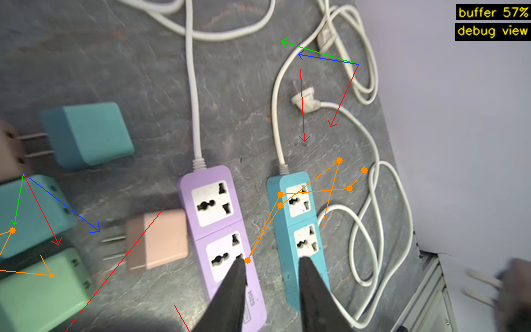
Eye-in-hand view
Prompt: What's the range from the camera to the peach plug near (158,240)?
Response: 156mm.

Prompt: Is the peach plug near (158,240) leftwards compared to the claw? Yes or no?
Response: Yes.

